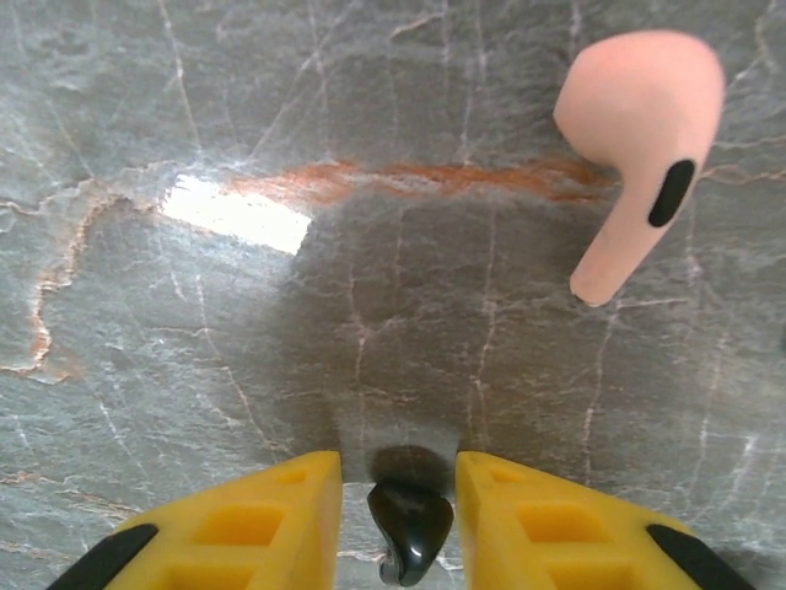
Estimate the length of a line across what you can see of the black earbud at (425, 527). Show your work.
True size ≈ 1.3 cm
Opposite edges: (382, 535), (452, 523)
Size in pixels = sqrt((452 - 382)^2 + (535 - 523)^2) = 71 px
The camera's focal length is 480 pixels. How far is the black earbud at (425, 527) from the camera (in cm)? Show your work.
Distance from the camera = focal length * true size / size in pixels = 480 * 1.3 / 71 = 8.8 cm
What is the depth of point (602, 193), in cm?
6.4
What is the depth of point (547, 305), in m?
0.072
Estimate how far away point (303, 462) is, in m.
0.083
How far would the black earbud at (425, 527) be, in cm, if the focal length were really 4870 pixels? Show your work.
Distance from the camera = focal length * true size / size in pixels = 4870 * 1.3 / 71 = 89.2 cm
